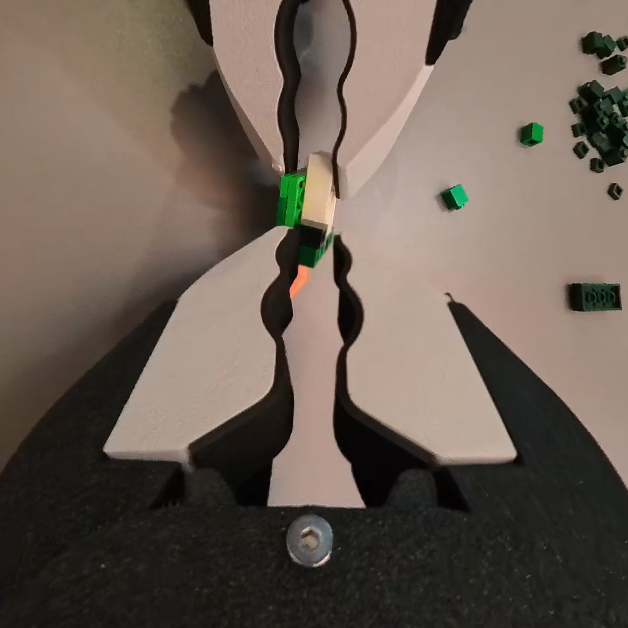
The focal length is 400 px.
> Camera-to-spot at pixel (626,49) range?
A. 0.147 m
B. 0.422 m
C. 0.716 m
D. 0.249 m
D.
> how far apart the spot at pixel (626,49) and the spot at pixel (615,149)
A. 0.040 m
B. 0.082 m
B.
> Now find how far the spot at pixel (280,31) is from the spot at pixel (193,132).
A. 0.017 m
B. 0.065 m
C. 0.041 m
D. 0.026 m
B.
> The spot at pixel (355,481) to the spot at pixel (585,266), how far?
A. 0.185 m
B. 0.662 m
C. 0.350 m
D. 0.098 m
A.
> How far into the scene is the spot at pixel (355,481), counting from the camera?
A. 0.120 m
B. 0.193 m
B.
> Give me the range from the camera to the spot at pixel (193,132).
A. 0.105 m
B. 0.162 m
B.
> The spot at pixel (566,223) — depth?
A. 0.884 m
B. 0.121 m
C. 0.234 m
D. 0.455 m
C.
